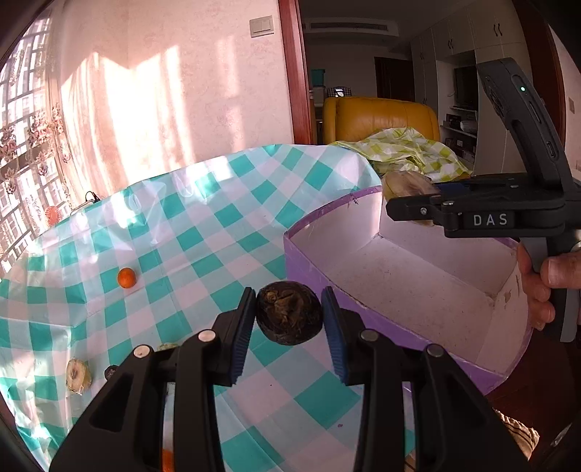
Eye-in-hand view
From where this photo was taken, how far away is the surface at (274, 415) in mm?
Looking through the camera, the surface at (274, 415) is about 191 mm away.

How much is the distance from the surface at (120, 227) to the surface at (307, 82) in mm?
The straight-line distance between the surface at (120, 227) and the surface at (307, 82) is 750 mm.

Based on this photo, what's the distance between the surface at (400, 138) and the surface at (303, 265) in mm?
The real-world distance between the surface at (400, 138) and the surface at (303, 265) is approximately 1222 mm.

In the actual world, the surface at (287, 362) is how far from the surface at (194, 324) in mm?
Straight-line distance, the surface at (287, 362) to the surface at (194, 324): 157 mm.

